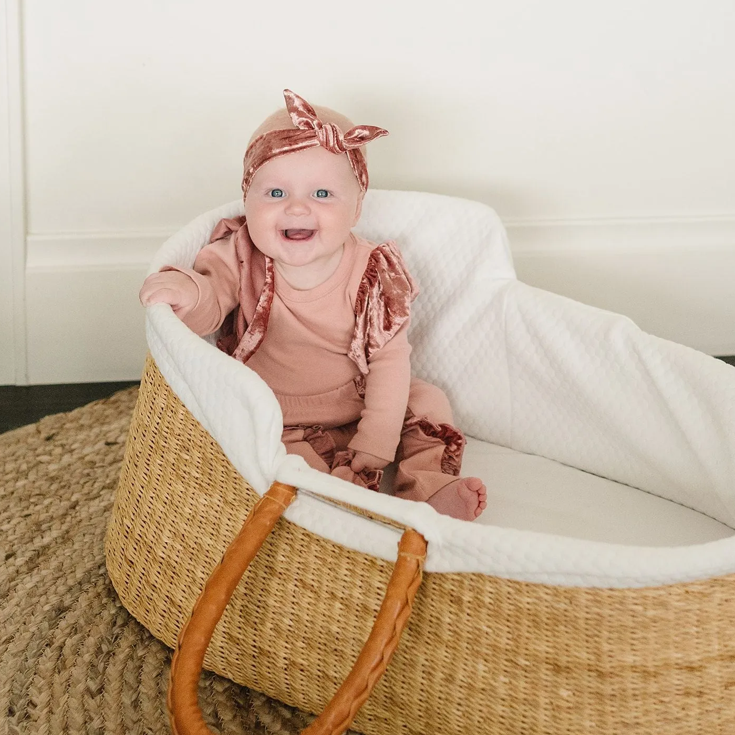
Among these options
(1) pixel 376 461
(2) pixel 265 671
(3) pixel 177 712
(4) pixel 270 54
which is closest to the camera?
(3) pixel 177 712

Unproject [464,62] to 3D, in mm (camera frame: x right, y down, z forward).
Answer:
(151, -477, 1577)

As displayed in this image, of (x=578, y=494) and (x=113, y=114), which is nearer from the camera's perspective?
(x=578, y=494)

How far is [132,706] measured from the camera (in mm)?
1034

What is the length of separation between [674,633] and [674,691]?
2.3 inches

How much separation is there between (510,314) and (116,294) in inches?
26.1

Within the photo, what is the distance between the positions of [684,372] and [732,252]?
0.73 m

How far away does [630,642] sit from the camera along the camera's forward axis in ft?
2.76

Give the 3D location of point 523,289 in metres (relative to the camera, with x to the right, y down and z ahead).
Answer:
(0.21, -0.10, 1.34)

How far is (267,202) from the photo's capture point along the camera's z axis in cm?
120

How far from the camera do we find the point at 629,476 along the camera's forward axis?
1270 millimetres

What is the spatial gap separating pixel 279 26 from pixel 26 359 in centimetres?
67

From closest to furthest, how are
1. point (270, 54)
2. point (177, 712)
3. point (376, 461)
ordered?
1. point (177, 712)
2. point (376, 461)
3. point (270, 54)

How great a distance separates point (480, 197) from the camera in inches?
66.6

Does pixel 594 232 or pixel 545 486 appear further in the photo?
pixel 594 232

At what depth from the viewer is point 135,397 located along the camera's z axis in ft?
5.26

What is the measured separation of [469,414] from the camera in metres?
1.40

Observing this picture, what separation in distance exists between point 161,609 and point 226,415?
27 centimetres

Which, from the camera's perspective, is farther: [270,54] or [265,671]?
[270,54]

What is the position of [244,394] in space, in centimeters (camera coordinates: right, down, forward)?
(-11, 3, 93)

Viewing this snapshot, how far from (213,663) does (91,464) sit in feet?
1.54

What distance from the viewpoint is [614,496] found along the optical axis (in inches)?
49.5

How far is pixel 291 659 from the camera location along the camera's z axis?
99cm
